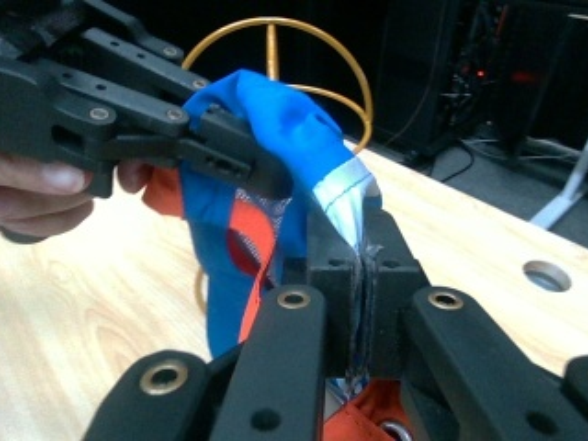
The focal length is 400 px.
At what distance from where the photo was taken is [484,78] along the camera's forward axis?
1.874m

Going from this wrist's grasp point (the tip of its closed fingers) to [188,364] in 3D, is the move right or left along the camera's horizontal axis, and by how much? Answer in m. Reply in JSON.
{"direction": "left", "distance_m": 0.028}

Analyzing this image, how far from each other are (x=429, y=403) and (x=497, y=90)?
7.142ft

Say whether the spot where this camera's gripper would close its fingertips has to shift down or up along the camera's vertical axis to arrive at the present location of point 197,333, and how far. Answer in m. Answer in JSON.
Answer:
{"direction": "down", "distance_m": 0.099}

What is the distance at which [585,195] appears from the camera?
65.24 inches

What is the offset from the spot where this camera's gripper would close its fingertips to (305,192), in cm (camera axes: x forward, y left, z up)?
(0.1, 0.9, 1.4)

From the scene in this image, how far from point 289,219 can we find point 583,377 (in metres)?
0.092

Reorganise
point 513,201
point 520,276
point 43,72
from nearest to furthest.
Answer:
1. point 43,72
2. point 520,276
3. point 513,201

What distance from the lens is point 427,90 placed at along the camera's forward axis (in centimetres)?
153.4

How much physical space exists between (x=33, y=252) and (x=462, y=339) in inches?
20.34

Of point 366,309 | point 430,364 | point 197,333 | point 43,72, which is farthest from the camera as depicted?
point 197,333

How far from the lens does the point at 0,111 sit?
115 mm

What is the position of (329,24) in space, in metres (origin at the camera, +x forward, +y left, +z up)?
(1.531, -0.139, 0.756)

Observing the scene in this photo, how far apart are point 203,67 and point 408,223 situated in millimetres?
1140

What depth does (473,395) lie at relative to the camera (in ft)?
0.160

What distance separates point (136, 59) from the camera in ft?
0.500

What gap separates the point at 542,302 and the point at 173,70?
0.422 metres

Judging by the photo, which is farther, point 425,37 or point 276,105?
point 425,37

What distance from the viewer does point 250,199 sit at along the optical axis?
15.5cm

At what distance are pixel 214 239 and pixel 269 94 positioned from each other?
0.069 meters

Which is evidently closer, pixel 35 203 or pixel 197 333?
pixel 35 203

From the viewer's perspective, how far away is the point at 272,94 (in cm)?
12.3

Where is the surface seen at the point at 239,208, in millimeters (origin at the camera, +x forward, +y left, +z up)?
(158, 21, 5)

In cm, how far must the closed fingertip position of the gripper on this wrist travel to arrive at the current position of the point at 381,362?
3.9

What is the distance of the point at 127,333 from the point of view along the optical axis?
376 millimetres

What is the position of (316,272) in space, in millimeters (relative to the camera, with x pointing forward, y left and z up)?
(79, -5, -10)
